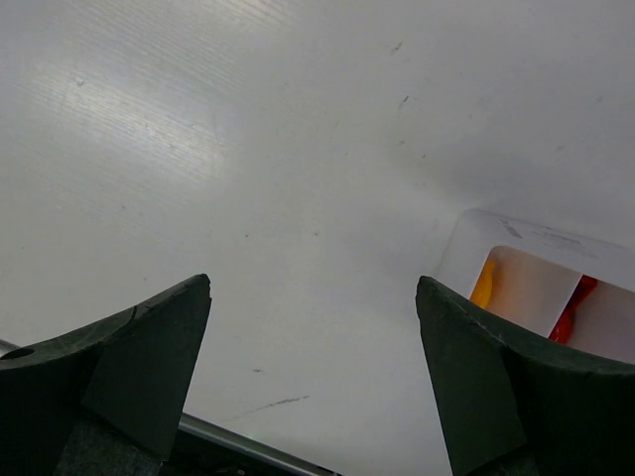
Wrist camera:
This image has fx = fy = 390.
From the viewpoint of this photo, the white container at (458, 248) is 29.4 cm away.
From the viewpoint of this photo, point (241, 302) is 35.1 cm away.
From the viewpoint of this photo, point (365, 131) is 28.8 cm away.
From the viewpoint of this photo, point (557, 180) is 29.4 cm away.
